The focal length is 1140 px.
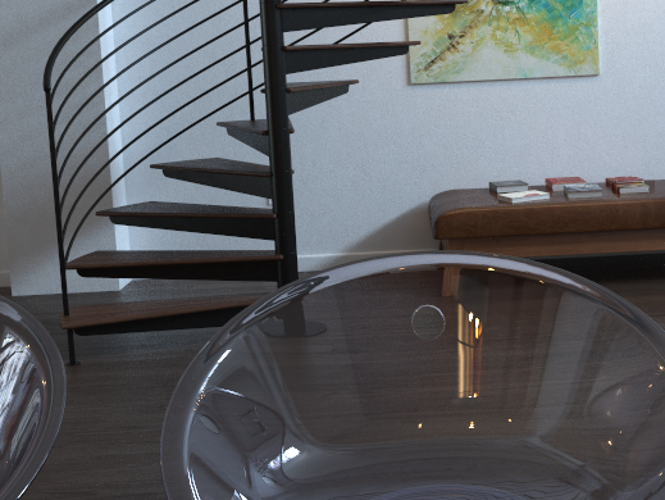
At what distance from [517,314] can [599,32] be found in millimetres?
5426

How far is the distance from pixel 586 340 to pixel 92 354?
13.5 feet

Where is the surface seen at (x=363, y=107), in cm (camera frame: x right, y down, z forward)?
(18, -83, 654)

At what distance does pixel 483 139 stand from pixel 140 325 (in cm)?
246

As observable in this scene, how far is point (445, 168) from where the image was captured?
6567 millimetres

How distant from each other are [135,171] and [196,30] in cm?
89

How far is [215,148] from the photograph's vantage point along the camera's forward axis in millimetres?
6628

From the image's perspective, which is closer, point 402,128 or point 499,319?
point 499,319

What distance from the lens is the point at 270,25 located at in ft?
16.4

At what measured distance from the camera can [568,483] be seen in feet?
3.88

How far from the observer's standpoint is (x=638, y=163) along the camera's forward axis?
256 inches

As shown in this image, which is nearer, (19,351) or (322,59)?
(19,351)

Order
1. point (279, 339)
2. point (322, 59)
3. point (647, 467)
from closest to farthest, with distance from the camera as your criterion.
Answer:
point (647, 467) < point (279, 339) < point (322, 59)

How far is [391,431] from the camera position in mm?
1297

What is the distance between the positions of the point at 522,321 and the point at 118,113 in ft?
18.3

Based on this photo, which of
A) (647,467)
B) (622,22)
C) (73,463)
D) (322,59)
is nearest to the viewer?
(647,467)

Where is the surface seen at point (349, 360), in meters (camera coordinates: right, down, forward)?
(0.02, 0.12, 1.30)

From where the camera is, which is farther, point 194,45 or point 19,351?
point 194,45

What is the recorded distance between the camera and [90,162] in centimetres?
638

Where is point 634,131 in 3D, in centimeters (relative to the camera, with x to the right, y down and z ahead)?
(176, -69, 646)

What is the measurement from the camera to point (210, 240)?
6725 millimetres

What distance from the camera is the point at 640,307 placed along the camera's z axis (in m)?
5.29

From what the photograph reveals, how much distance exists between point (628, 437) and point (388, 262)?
0.34m
